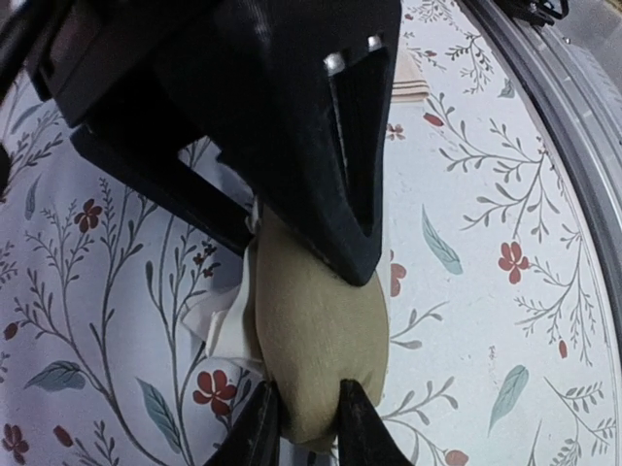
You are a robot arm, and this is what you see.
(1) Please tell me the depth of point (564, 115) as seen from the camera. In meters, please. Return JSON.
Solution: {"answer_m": 0.174}
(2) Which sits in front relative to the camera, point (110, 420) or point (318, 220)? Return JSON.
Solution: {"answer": "point (318, 220)"}
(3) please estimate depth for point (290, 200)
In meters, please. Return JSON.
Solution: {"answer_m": 0.062}
